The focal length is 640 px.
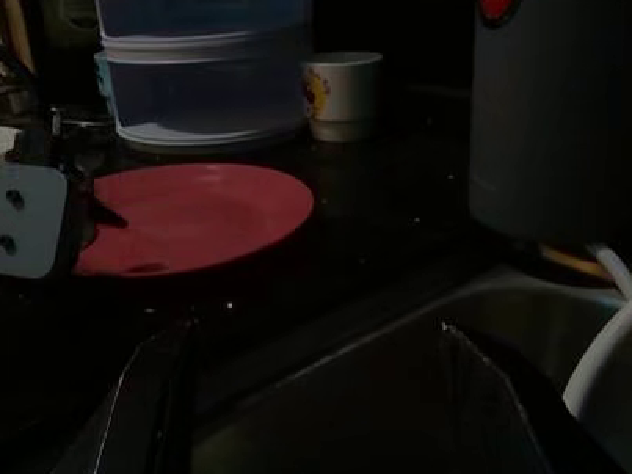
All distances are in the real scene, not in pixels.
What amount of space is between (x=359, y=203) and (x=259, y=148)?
187mm

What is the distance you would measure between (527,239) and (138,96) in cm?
43.7

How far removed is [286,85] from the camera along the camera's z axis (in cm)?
66.8

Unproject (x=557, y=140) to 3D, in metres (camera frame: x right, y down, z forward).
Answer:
(0.144, -0.058, 0.393)

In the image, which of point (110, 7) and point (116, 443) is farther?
point (110, 7)

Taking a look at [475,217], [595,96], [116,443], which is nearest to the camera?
[116,443]

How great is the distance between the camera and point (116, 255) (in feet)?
1.39

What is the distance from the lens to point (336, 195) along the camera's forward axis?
0.53 meters

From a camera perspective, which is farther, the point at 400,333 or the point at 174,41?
the point at 174,41

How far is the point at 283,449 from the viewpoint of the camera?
0.36 meters

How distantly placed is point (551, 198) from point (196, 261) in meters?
0.23

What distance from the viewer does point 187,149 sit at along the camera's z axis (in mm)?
659

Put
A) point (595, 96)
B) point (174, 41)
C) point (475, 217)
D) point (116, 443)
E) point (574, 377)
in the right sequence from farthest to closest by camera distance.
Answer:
point (174, 41) → point (475, 217) → point (595, 96) → point (574, 377) → point (116, 443)

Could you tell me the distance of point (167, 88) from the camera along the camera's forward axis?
0.65m

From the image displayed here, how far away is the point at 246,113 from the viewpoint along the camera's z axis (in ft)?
2.17

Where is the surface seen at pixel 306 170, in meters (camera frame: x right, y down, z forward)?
(-0.009, -0.061, 0.590)

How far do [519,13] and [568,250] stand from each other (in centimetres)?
15.9

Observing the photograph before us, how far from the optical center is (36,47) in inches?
33.41

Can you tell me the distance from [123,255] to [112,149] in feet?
0.98

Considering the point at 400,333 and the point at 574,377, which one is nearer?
the point at 574,377

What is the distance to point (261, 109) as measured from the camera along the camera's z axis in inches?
26.16

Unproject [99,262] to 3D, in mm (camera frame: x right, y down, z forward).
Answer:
(-143, 17, 411)

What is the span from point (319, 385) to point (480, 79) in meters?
0.22
